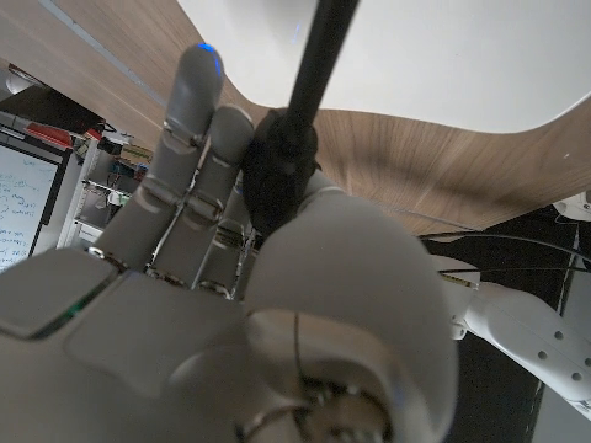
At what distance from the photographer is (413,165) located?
0.334 meters

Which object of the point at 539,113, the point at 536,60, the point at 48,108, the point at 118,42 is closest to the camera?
the point at 536,60

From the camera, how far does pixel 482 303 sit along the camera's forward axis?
13.89 inches

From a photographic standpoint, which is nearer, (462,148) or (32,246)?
(462,148)

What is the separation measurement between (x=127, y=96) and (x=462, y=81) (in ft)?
1.321

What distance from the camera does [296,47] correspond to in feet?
0.578

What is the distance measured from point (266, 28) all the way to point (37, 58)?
14.87 inches

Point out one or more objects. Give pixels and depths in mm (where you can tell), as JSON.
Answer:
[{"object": "plate", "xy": [462, 62], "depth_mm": 158}, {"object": "air blower", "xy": [283, 155]}]

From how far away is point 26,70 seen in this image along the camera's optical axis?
380 mm

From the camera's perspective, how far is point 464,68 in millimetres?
160

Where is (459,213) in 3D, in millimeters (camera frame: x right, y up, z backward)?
(246, 11, -455)

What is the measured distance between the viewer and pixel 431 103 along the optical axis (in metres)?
0.191

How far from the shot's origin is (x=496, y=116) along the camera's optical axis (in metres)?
0.180

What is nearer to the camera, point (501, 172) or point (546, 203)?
point (501, 172)

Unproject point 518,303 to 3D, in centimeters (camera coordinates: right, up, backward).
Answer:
(24.6, -8.5, -34.1)

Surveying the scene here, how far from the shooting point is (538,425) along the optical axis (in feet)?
5.281

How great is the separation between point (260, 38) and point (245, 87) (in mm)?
44

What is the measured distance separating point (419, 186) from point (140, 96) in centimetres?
39.5
